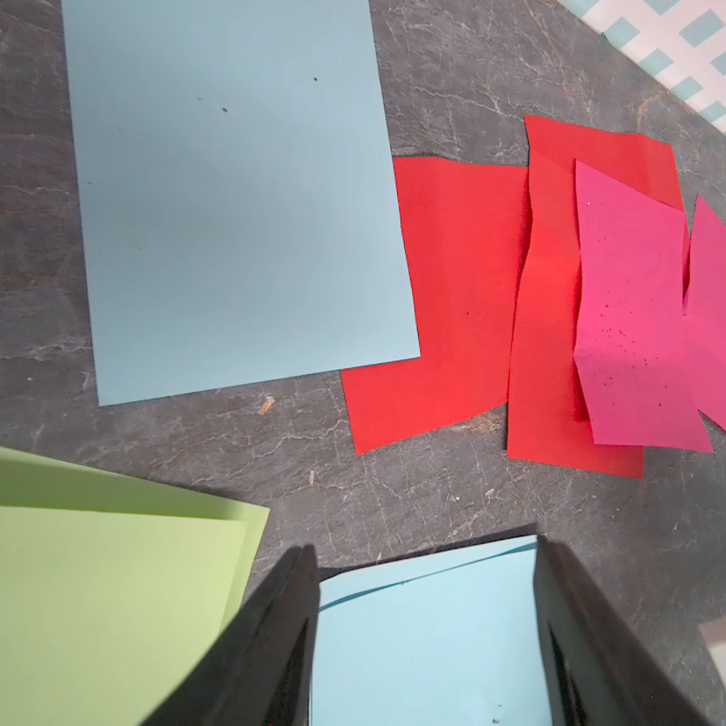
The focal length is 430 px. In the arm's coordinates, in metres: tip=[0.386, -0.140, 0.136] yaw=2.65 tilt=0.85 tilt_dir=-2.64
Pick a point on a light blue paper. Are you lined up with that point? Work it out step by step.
Light blue paper: pixel (245, 250)
Spot straight below the gripper: (280, 500)
Error right in the image: about -0.024 m
Error up in the image: about 0.107 m
Image right, in the arm's axes = (cos(yaw), sin(yaw)) = (cos(2.65), sin(2.65)) = (-0.882, 0.472)
Image up, in the arm's axes = (-sin(yaw), cos(yaw)) = (-0.472, -0.882)
Move = error right * image right + error up * image up = -0.024 * (-0.882, 0.472) + 0.107 * (-0.472, -0.882) = (-0.029, -0.106) m
New position = tip + move = (0.386, -0.140) + (-0.029, -0.106) = (0.357, -0.246) m
Length of the move = sqrt((-0.029)^2 + (-0.106)^2) = 0.110 m
Lined up (within 0.02 m)? 0.110 >= 0.02, so no
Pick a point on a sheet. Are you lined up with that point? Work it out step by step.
Sheet: pixel (466, 215)
Spot straight below the gripper: (280, 500)
Error right in the image: about 0.106 m
Error up in the image: about 0.156 m
Image right, in the arm's axes = (cos(yaw), sin(yaw)) = (cos(2.65), sin(2.65)) = (-0.882, 0.472)
Image up, in the arm's axes = (-sin(yaw), cos(yaw)) = (-0.472, -0.882)
Move = error right * image right + error up * image up = 0.106 * (-0.882, 0.472) + 0.156 * (-0.472, -0.882) = (-0.167, -0.088) m
New position = tip + move = (0.386, -0.140) + (-0.167, -0.088) = (0.219, -0.228) m
Length of the move = sqrt((-0.167)^2 + (-0.088)^2) = 0.189 m
Lined up (within 0.02 m)? 0.189 >= 0.02, so no
